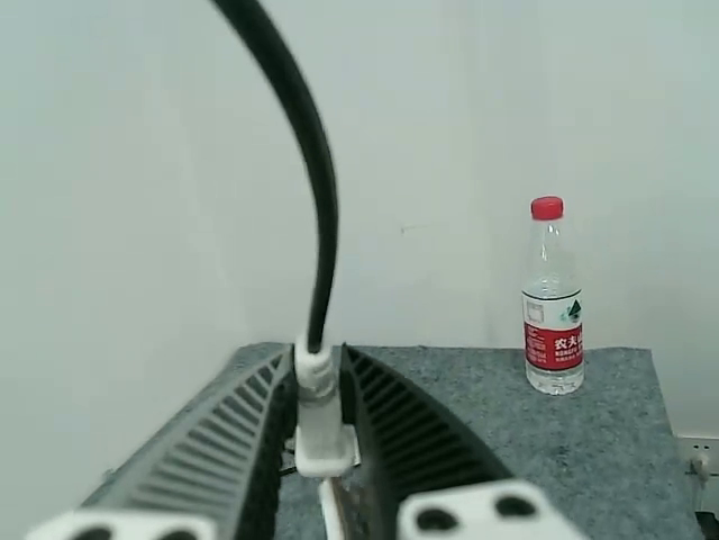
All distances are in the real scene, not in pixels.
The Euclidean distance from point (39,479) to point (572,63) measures 734 mm.
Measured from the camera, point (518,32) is 568 mm away.
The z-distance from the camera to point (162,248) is 719 mm.
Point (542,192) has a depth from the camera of 628 mm.
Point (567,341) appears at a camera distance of 566 mm.
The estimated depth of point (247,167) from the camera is 733 mm.
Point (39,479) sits 540 mm from the camera.
